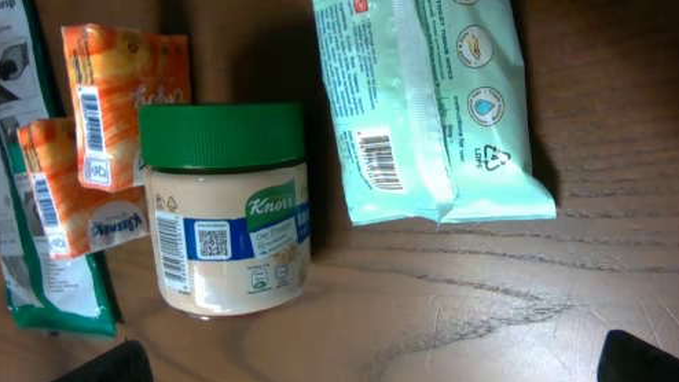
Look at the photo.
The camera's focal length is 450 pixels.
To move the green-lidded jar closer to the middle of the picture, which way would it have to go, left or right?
right
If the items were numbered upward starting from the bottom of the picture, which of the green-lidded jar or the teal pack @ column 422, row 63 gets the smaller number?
the green-lidded jar
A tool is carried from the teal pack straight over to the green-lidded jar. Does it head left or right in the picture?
left
